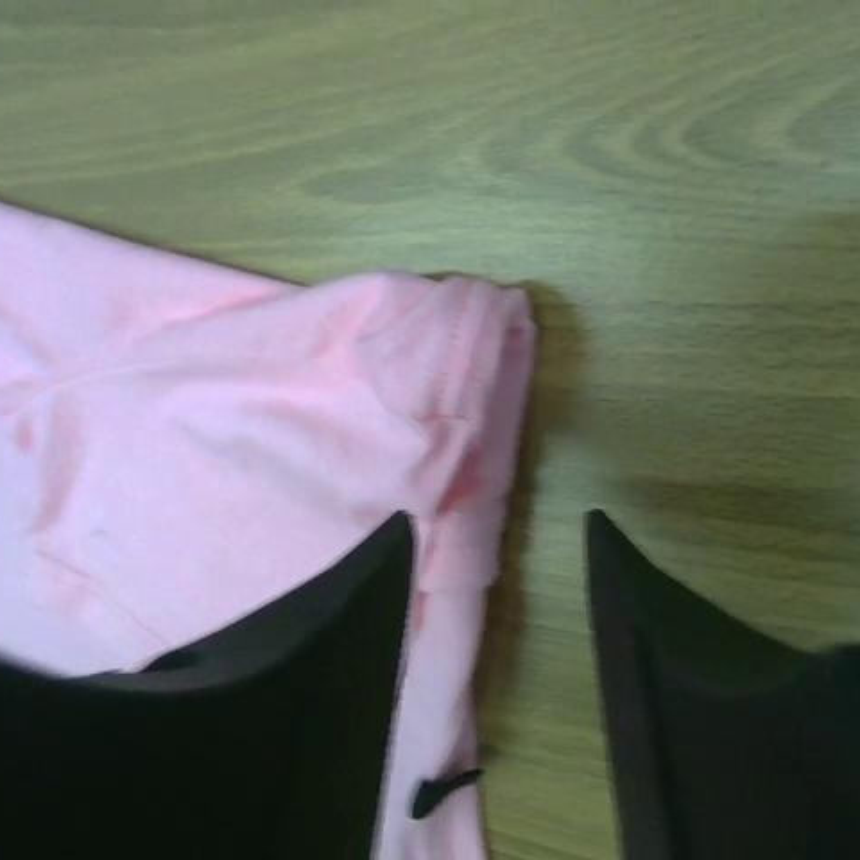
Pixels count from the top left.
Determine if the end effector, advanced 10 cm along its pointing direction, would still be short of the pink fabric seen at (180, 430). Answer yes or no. no
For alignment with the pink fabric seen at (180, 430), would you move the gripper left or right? left
